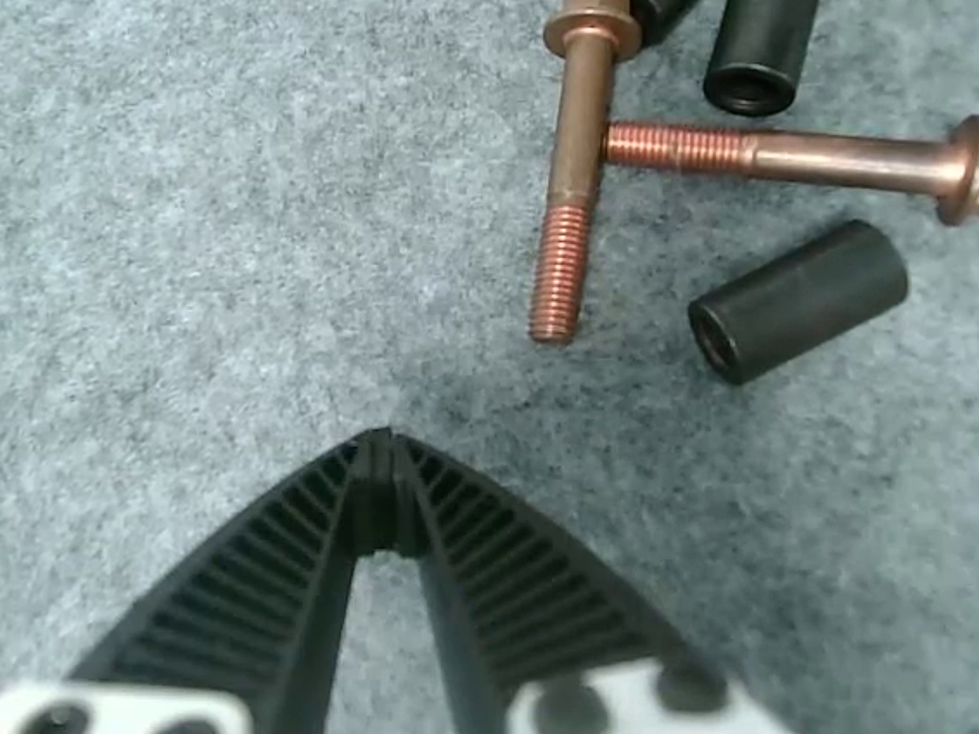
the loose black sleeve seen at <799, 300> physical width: 1.7 centimetres
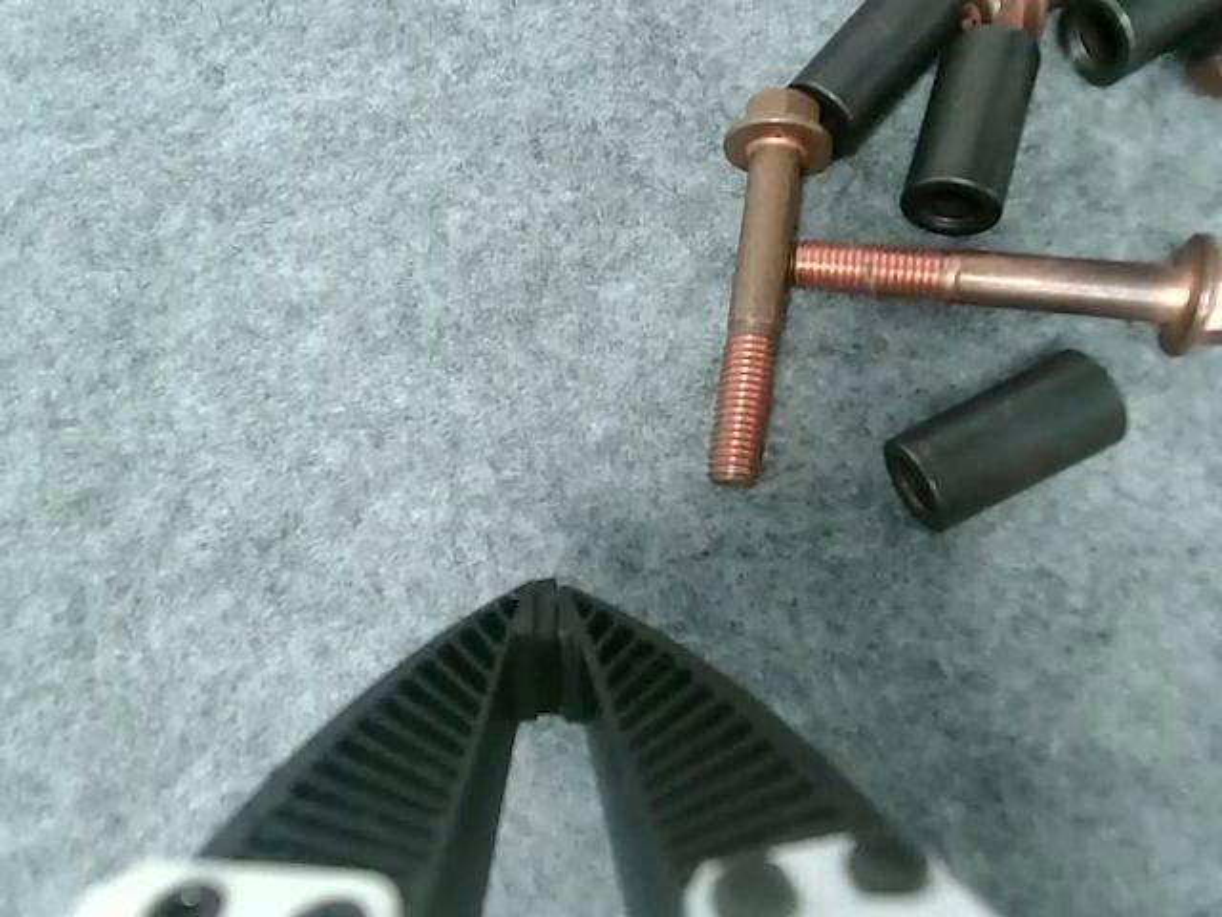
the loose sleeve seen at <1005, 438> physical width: 1.7 centimetres
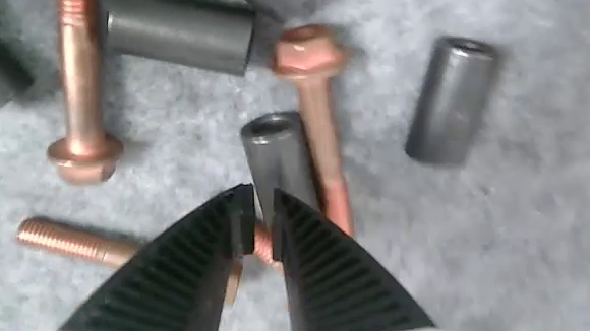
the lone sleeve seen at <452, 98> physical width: 1.8 centimetres
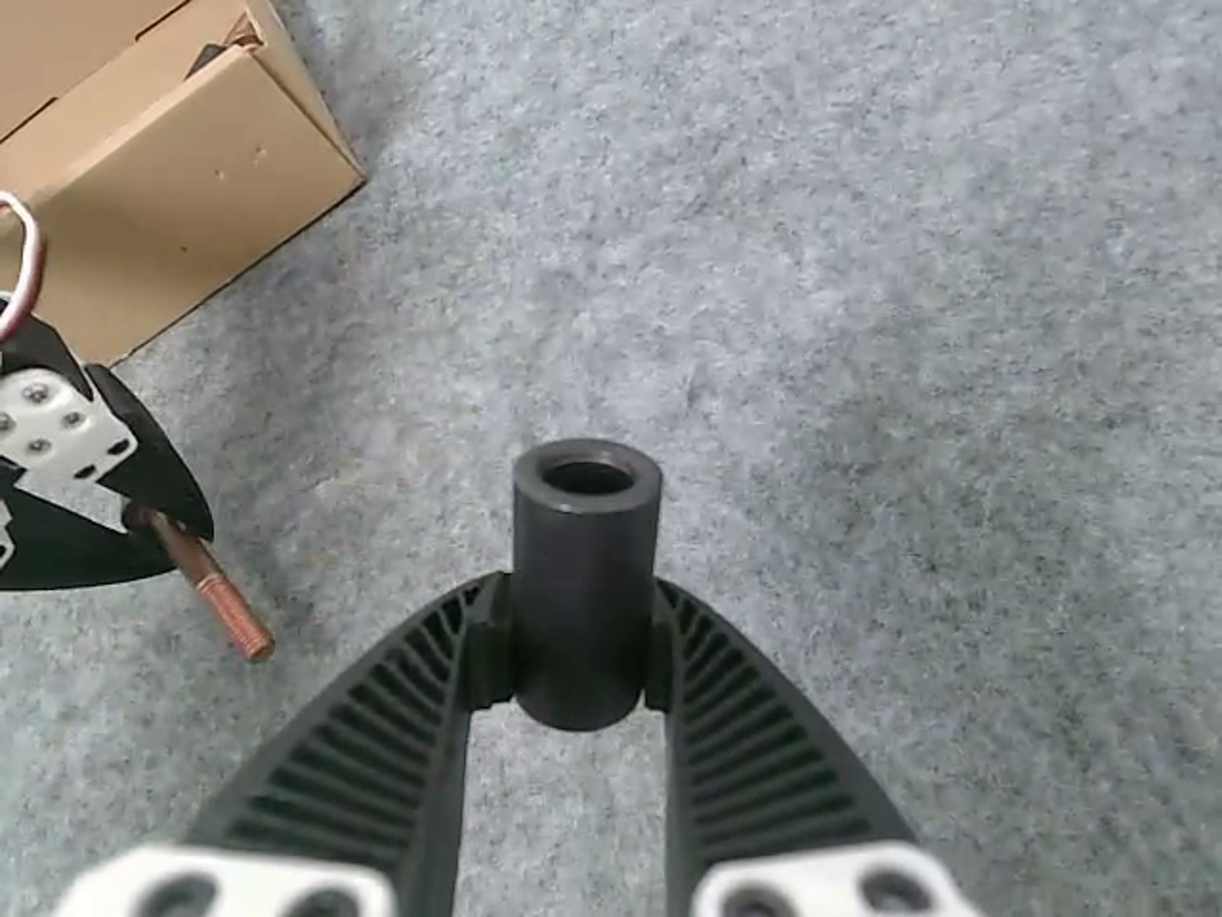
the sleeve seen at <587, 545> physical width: 2.0 centimetres
